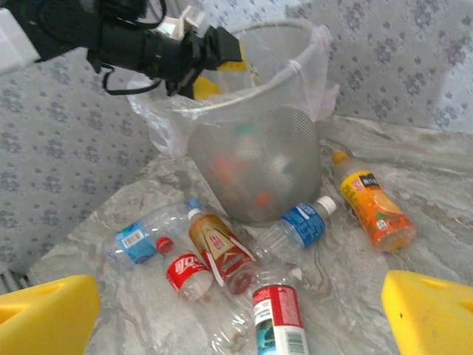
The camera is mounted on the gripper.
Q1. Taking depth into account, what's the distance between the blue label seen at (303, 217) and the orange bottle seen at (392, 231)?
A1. 124 millimeters

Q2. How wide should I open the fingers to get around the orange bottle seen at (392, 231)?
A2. 54 millimeters

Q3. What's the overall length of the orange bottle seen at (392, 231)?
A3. 202 millimeters

